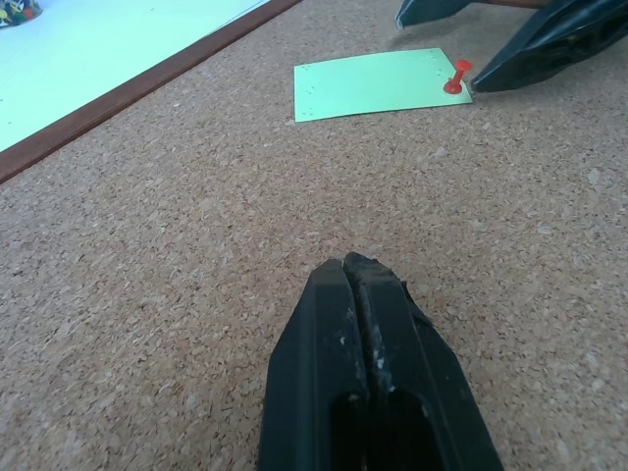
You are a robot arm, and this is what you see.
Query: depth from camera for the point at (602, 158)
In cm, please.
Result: 13.2
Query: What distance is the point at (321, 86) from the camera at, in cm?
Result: 17.8
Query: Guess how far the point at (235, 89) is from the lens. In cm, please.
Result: 18.3
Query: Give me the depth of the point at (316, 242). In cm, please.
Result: 11.7
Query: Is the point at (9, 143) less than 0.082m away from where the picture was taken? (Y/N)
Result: N.
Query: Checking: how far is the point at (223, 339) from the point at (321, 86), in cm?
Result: 12.7
